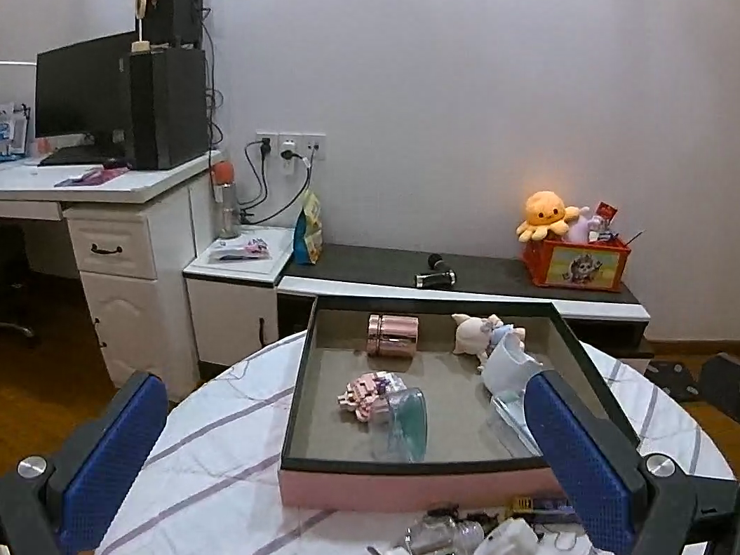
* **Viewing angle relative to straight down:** 63°
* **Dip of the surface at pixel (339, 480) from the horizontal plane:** 85°
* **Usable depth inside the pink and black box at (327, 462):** 2.0 inches
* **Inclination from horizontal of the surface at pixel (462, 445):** 1°
